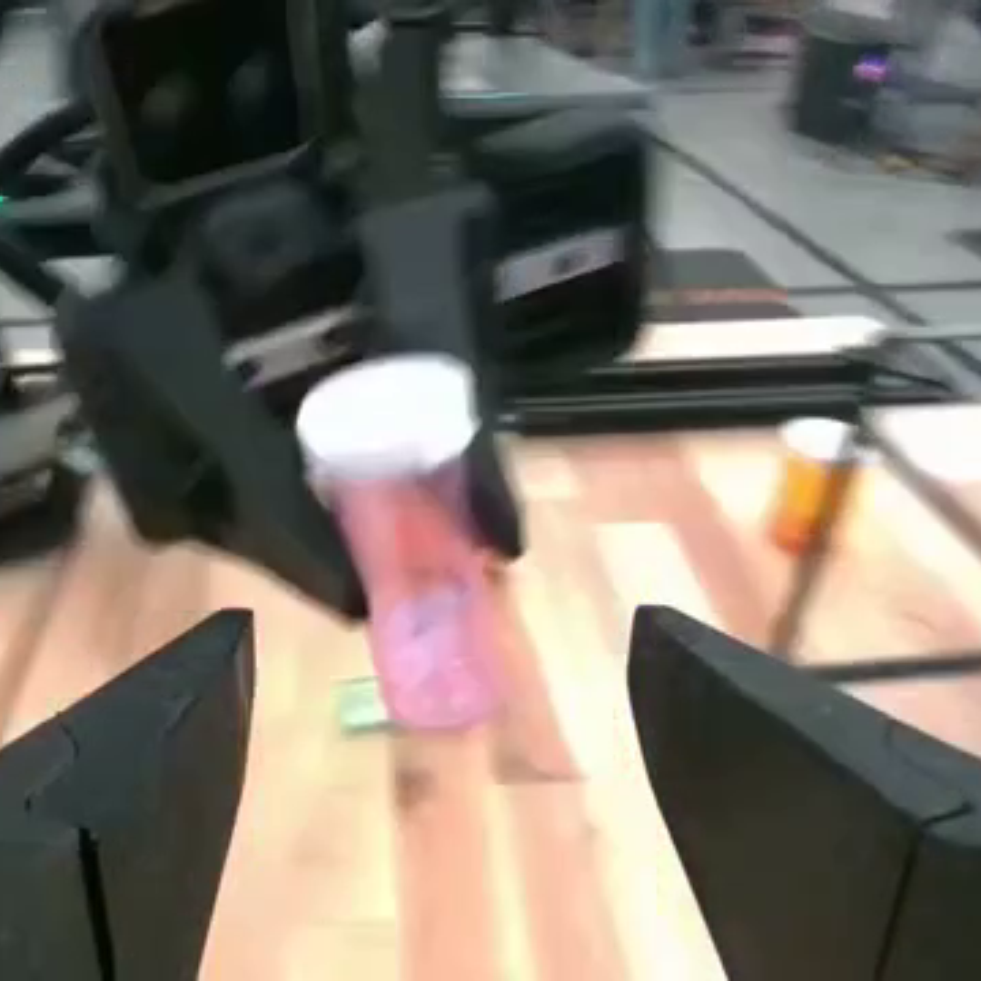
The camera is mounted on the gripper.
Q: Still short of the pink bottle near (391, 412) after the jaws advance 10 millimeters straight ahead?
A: Yes.
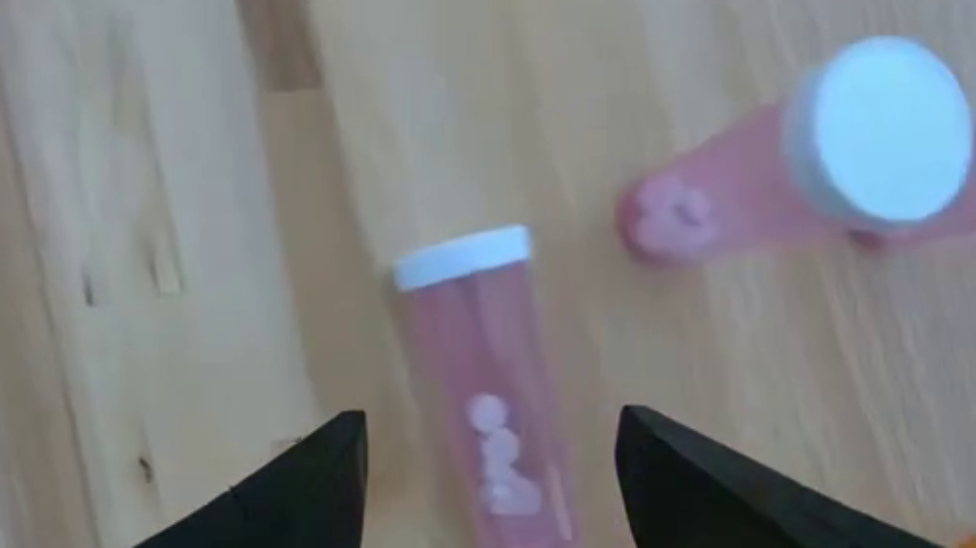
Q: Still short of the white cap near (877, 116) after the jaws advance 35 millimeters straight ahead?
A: Yes.
